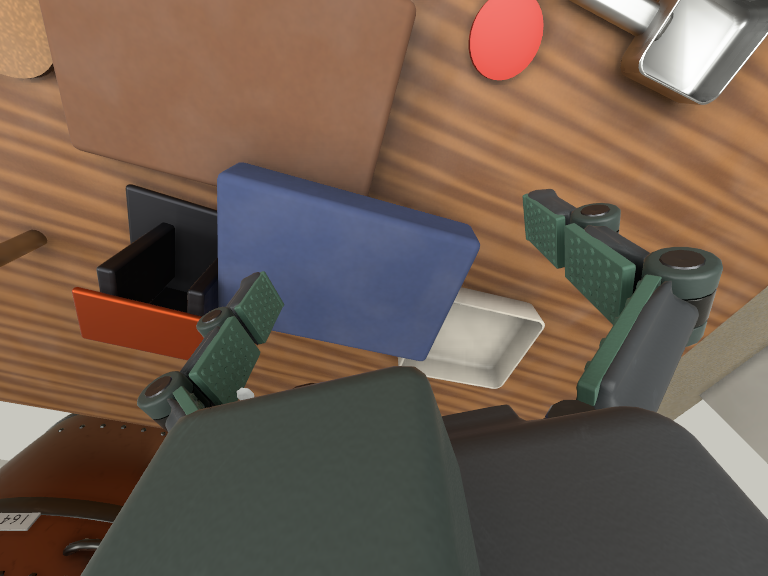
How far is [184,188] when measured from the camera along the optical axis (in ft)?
0.920

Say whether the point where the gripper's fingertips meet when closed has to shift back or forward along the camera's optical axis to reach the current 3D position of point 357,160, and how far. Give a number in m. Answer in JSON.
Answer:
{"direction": "forward", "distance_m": 0.070}

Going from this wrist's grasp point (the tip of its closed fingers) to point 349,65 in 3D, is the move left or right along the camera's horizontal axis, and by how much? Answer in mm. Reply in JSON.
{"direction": "left", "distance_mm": 27}

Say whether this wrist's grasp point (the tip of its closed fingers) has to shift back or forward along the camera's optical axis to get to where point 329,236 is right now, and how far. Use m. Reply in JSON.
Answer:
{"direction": "forward", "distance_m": 0.058}

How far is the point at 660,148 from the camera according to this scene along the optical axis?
0.881 ft

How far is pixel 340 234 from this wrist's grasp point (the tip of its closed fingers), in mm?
70

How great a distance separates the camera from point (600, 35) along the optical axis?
0.226 m

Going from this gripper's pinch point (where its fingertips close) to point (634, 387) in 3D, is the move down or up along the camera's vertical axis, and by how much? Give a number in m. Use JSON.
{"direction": "down", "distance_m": 0.039}

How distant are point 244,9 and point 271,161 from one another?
8.7 centimetres

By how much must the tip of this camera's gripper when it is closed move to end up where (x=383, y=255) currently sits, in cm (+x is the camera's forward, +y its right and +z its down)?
(6.6, -0.4, -0.6)

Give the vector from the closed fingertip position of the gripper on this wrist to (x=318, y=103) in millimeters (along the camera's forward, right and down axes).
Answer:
(49, -49, -109)

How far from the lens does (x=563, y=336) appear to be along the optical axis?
38.5 centimetres

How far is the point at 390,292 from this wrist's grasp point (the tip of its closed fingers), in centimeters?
8.7

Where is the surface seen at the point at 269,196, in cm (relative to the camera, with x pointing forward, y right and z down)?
(21.4, -7.7, -6.1)

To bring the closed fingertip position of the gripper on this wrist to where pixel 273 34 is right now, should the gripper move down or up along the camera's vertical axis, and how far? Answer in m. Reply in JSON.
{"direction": "up", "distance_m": 0.140}

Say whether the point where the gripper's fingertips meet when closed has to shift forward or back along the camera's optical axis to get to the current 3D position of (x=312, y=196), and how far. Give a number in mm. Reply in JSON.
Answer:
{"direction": "forward", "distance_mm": 47}

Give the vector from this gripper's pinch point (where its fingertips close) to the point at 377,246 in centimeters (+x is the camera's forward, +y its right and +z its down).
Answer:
(6.2, -0.9, -1.3)

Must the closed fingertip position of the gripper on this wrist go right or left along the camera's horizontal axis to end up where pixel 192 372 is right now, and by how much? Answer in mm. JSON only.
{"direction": "left", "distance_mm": 73}

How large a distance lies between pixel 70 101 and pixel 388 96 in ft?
0.710

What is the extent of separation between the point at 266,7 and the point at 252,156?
0.089 metres
